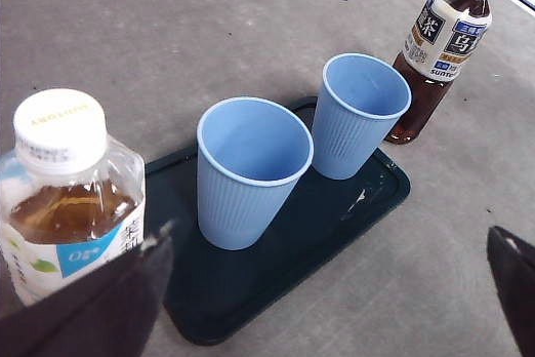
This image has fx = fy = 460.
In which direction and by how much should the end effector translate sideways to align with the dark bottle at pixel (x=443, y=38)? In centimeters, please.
Should be 10.6 cm to the right.

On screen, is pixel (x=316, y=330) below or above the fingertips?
In the image, pixel (x=316, y=330) is below the fingertips.

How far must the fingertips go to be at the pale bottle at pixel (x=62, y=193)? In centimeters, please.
Looks like 12.4 cm.

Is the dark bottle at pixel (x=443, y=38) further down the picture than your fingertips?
No.

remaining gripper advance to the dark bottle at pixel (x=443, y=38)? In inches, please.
13.4 in from the fingertips.

